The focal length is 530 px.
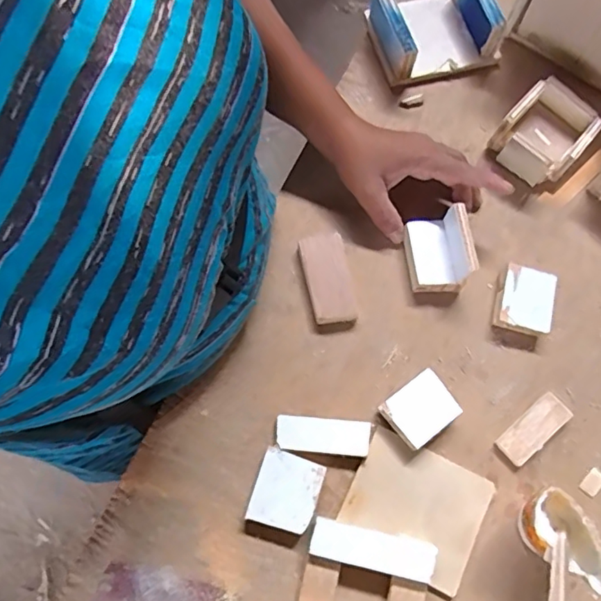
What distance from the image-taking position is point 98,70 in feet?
0.726

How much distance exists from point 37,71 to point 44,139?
2.5 centimetres

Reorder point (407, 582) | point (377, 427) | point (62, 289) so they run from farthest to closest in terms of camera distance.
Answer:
point (377, 427) > point (407, 582) > point (62, 289)

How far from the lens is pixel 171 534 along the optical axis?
41.0cm

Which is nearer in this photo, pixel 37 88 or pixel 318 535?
pixel 37 88

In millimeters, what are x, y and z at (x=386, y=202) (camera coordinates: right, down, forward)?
(76, -86, 465)

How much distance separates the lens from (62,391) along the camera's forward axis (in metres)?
0.260

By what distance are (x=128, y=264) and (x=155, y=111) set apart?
2.92 inches

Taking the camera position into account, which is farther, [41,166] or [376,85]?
[376,85]

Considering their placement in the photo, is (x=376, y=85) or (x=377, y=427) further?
(x=376, y=85)

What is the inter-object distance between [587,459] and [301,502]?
0.236 meters

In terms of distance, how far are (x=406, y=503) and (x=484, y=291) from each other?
0.646 feet

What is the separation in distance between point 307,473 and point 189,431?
4.10 inches

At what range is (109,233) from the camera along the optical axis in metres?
0.245

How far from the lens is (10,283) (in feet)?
0.719

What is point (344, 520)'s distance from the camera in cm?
40.7

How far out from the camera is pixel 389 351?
456 mm

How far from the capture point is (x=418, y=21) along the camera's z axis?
56.2 centimetres

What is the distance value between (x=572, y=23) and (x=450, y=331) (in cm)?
31.9

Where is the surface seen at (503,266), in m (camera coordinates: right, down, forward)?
(0.184, -0.031, 0.479)

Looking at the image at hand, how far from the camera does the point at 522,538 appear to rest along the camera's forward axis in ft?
1.337

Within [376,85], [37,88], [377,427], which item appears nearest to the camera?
[37,88]

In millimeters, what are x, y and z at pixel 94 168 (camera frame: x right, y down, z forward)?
(-90, -58, 232)
